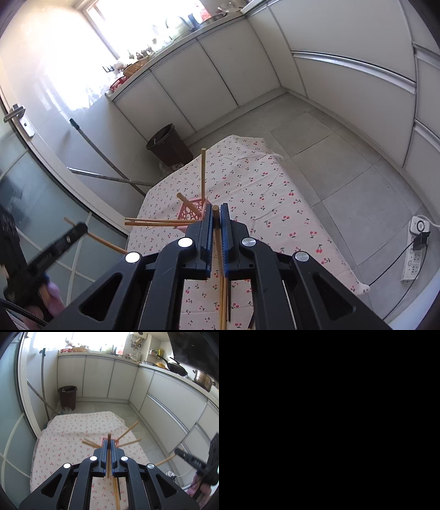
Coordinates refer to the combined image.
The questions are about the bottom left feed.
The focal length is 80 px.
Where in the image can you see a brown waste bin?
(67, 397)

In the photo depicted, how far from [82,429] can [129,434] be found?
31.0 centimetres

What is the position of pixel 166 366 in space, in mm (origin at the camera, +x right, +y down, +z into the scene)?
(1019, -977, 1006)

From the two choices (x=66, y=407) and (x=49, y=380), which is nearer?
(x=49, y=380)

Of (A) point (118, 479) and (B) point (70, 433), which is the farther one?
(B) point (70, 433)

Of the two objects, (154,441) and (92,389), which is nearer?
(154,441)

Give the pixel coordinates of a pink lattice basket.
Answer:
[117, 441]

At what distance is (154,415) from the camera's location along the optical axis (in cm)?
90.1

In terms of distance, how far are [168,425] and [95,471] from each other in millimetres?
880

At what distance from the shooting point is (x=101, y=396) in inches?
52.34

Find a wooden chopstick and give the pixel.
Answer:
(109, 455)

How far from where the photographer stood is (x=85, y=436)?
0.475 m

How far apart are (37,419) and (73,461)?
54.8 centimetres

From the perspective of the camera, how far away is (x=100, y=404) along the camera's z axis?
133.2 centimetres

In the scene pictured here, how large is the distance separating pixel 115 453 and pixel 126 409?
52.06 inches

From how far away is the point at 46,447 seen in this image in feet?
1.145

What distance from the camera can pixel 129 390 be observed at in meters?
1.353

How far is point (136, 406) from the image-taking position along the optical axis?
1.277 m

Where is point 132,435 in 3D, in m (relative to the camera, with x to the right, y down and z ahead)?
(0.157, 0.096, 0.554)

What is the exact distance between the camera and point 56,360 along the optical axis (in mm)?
721
